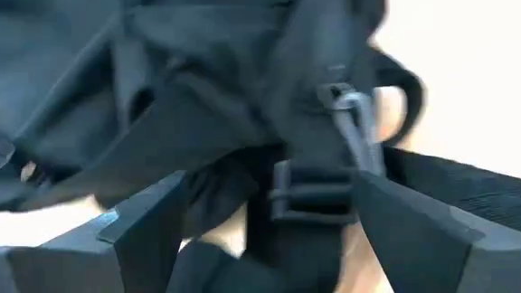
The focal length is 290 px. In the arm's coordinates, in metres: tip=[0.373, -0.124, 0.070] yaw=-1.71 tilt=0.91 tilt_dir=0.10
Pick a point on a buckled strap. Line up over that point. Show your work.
Buckled strap: at (311, 197)
Spot straight below the gripper: (284, 199)
Gap right in the image ≈ 0.011 m
Gap up in the image ≈ 0.001 m
Image right, in the arm's axes = (cos(yaw), sin(yaw)) = (cos(-1.71), sin(-1.71)) = (-0.139, -0.990)
Image up, in the arm's axes = (-sin(yaw), cos(yaw)) = (0.990, -0.139)
Move = gap right * image right + gap up * image up = 0.011 * (-0.139, -0.990) + 0.001 * (0.990, -0.139) = (-0.001, -0.011) m
New position = tip + move = (0.373, -0.124) + (-0.001, -0.011) = (0.372, -0.135) m
Distance to move = sqrt((-0.001)^2 + (-0.011)^2) = 0.011 m
Lined up before moving (within 0.02 m)? 0.011 < 0.02, so yes
